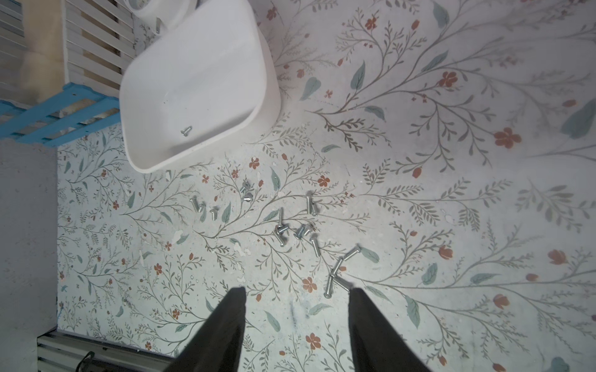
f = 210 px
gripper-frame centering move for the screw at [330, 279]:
right: 0.040 meters, down: 0.122 meters
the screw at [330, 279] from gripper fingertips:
0.171 meters
